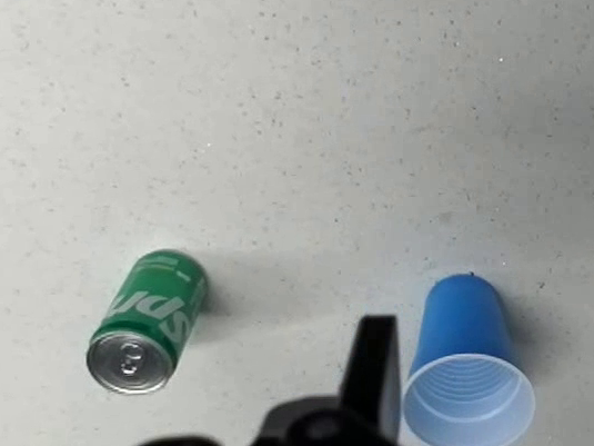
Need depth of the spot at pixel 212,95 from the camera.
0.566m

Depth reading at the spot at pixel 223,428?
0.714m

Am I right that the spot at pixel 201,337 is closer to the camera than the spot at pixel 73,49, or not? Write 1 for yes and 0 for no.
0

